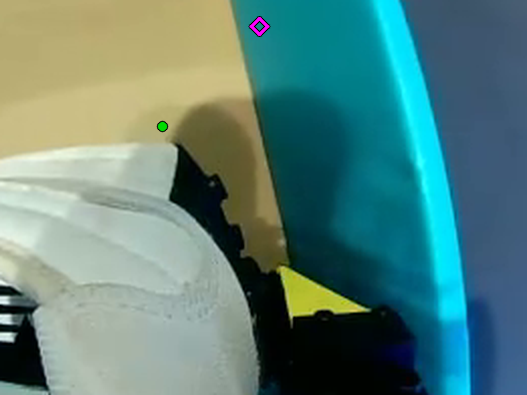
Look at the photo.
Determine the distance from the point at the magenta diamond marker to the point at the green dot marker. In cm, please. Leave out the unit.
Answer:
7.3
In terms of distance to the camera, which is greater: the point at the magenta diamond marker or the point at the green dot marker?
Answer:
point at the green dot marker
